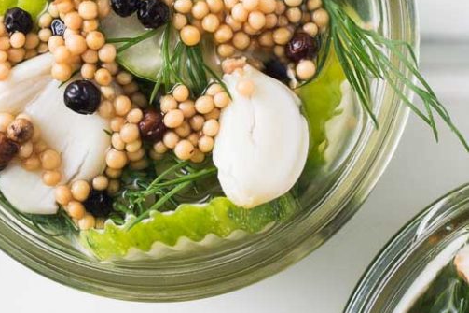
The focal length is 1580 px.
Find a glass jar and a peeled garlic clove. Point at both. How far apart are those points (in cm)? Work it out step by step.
Glass jar: at (334, 172), depth ≈ 27.9 cm
Peeled garlic clove: at (51, 126), depth ≈ 27.4 cm
Offset in the image plane ≈ 5.0 cm
Depth offset = 27.9 - 27.4 = 0.5 cm
Distance = √(offset in the image plane² + depth offset²) = √(5.0² + 0.5²) = 5.0 cm
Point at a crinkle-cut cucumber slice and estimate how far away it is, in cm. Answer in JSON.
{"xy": [186, 225], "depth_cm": 26.5}
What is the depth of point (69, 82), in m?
0.270
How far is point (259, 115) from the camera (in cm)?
26.3
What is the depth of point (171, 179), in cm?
27.0
